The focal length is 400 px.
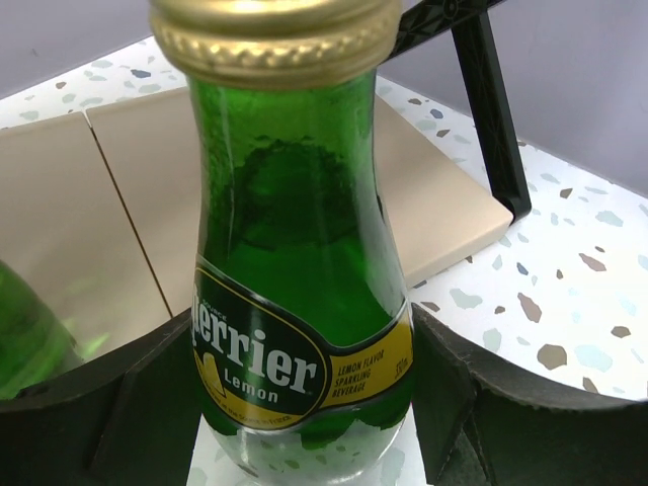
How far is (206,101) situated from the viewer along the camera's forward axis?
63 millimetres

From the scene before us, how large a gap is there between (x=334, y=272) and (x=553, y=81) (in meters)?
0.406

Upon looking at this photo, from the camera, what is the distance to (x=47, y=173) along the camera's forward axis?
26.4 centimetres

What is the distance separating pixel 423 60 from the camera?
43.2cm

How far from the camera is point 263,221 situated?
0.245 feet

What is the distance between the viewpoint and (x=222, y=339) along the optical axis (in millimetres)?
90

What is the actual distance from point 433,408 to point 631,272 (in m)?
0.274

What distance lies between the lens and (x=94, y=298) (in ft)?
0.701

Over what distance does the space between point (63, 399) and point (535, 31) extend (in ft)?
1.467

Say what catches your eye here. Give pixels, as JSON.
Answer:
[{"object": "green glass bottle", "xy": [294, 252]}]

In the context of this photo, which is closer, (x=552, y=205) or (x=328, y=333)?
(x=328, y=333)

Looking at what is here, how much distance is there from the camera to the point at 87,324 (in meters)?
0.204

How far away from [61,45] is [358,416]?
1.552 ft

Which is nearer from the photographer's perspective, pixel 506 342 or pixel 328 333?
pixel 328 333

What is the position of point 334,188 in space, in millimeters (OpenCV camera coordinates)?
(1, -11, 73)

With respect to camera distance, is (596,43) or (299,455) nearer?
(299,455)

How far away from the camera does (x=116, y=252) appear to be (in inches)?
9.15

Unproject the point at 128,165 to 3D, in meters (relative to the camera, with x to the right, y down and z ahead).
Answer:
(-0.143, -0.057, 0.276)
